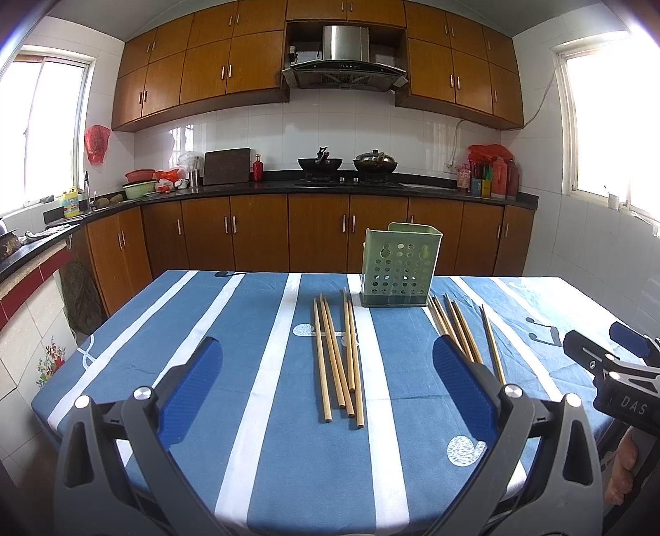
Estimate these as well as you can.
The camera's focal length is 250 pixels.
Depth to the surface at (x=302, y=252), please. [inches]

Roughly 65.0 inches

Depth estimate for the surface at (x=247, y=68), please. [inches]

Roughly 52.4 inches

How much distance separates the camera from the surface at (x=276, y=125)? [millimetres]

Roughly 1850 millimetres

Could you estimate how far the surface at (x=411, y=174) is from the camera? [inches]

Roughly 79.2 inches

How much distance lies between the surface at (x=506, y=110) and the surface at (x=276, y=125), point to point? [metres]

Roughly 1.987 metres

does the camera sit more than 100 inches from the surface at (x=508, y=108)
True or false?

False

